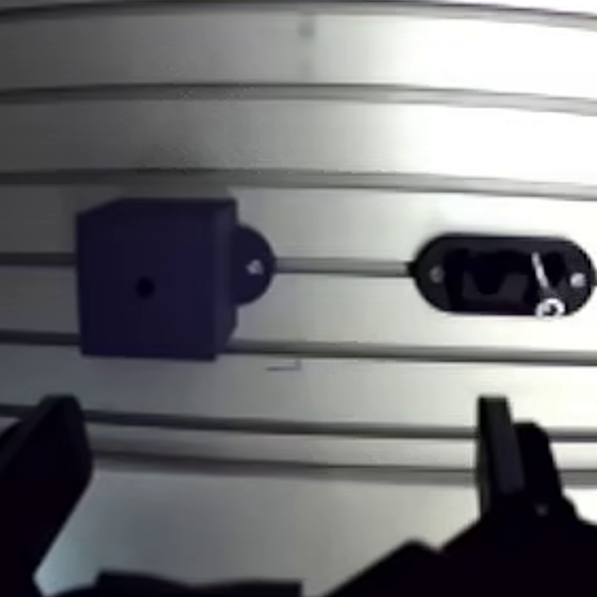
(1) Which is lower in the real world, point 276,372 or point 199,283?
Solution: point 276,372
